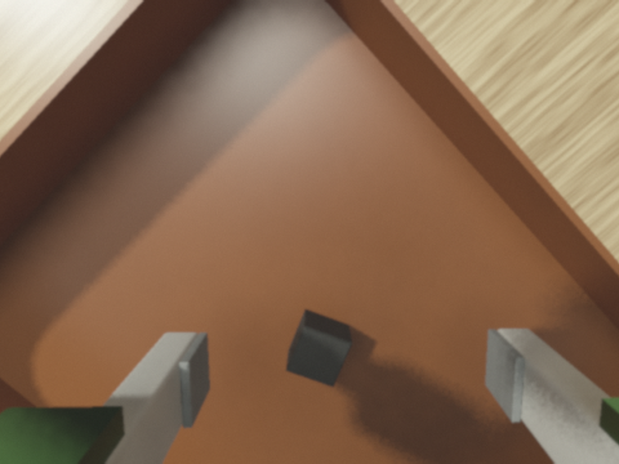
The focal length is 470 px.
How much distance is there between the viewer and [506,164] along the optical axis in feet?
0.498

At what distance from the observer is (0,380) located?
0.211 m

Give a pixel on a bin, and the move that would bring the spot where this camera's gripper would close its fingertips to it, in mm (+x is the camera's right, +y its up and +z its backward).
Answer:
(263, 224), offset (-31, 41, -58)

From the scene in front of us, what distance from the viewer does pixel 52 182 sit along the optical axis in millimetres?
188

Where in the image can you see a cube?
[319, 348]

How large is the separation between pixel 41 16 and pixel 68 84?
7.3 cm

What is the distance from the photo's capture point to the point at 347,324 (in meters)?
0.206

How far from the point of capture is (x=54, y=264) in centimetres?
20.2

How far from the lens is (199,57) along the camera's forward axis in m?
0.185

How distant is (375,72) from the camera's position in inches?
7.32

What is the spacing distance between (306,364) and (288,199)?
0.067 m

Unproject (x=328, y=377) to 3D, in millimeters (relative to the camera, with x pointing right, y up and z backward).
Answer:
(8, -58, -189)

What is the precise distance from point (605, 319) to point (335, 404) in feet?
0.419

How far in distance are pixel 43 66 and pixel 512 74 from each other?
0.187 meters

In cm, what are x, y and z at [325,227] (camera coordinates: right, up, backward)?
(0.7, 0.2, -19.8)

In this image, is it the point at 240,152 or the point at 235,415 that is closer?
the point at 240,152

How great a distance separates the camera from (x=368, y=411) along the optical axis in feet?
0.704
